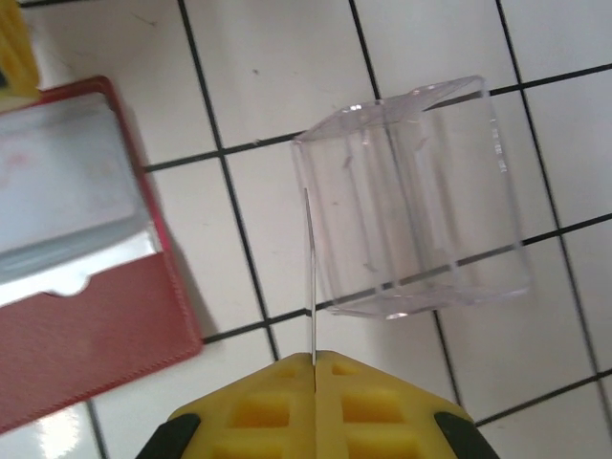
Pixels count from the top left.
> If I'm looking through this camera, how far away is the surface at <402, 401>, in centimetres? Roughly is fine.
About 7 cm
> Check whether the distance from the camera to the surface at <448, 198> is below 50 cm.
Yes
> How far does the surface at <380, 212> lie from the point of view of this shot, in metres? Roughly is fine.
About 0.23 m
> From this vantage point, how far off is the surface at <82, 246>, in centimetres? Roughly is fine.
About 19 cm
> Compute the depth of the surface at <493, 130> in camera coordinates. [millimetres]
About 243 mm
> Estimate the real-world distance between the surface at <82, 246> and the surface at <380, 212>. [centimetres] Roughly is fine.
About 16 cm
